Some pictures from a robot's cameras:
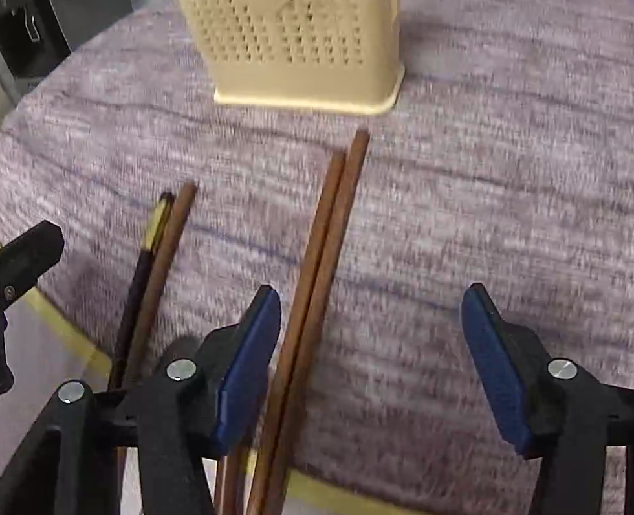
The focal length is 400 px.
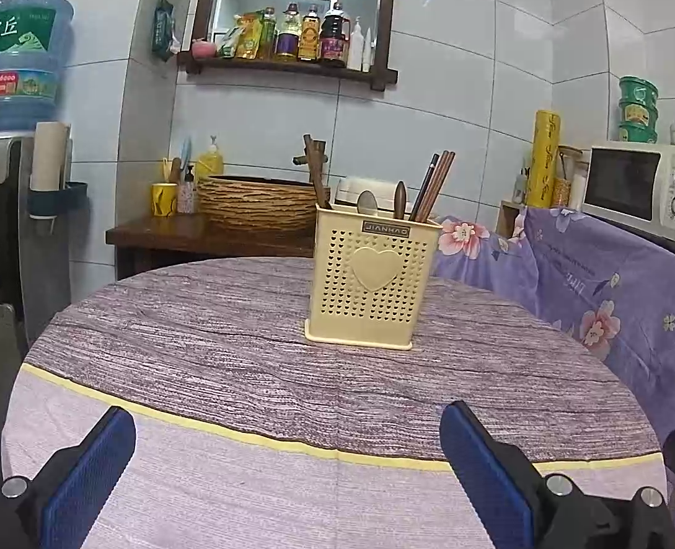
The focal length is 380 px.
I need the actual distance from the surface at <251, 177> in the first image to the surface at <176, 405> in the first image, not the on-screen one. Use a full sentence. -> The actual distance between the surface at <251, 177> in the first image and the surface at <176, 405> in the first image is close to 16.6 cm.
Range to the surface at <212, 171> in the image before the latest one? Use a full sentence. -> Seen from the camera, the surface at <212, 171> in the image before the latest one lies at a depth of 22.9 cm.
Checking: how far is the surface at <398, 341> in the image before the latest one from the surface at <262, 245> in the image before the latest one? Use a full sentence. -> The estimated distance from the surface at <262, 245> in the image before the latest one to the surface at <398, 341> in the image before the latest one is 8.1 cm.
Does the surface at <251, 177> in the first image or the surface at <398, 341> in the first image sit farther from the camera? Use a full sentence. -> Seen from the camera, of the surface at <251, 177> in the first image and the surface at <398, 341> in the first image the further one is the surface at <251, 177> in the first image.
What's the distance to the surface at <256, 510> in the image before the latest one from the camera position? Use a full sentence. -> The surface at <256, 510> in the image before the latest one is at a depth of 13.1 cm.
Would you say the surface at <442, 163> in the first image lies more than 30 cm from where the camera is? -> nope
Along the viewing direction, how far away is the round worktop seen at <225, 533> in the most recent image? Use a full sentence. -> The round worktop seen at <225, 533> in the most recent image is at a depth of 17.6 cm.
